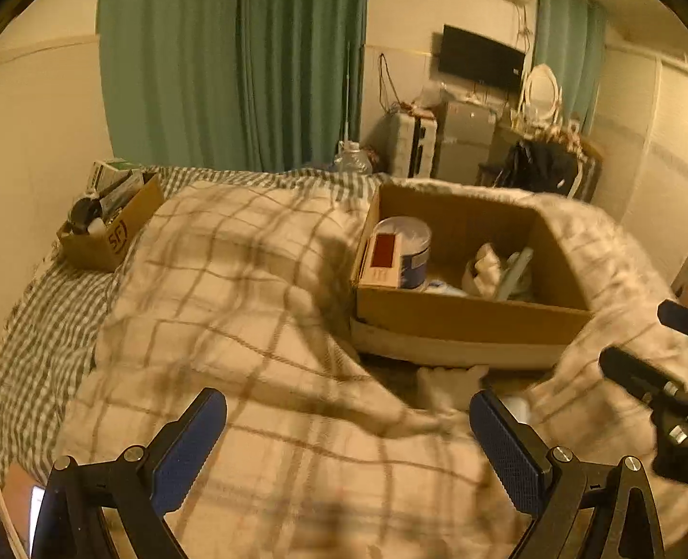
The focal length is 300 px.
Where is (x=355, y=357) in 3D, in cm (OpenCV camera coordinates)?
(1.1, 7.1, 26.1)

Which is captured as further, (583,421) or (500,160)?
(500,160)

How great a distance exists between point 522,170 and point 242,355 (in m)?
1.585

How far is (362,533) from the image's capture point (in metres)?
0.111

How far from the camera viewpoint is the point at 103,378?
6.90 inches

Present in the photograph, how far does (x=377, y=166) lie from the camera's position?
6.779 feet

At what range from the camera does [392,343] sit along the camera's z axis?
24.6 cm

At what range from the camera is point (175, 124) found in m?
1.052

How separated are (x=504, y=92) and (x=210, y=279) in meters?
2.626

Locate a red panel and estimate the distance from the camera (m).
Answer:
[383,260], 0.244 m

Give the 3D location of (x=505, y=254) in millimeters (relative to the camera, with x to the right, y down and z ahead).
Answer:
(220, -39, 361)

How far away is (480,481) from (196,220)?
39.6 centimetres

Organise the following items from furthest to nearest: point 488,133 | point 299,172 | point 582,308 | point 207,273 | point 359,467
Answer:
point 488,133 > point 299,172 > point 207,273 > point 582,308 > point 359,467

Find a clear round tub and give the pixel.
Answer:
[409, 248]

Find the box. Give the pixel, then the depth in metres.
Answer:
[464,315], 0.212 metres

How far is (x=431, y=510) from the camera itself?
139 millimetres

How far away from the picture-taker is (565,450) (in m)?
0.056

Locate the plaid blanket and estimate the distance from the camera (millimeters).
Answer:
(243, 315), 245 millimeters

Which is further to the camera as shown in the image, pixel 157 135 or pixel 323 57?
pixel 323 57

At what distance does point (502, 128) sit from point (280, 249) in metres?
2.316

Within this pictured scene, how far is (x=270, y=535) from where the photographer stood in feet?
0.320
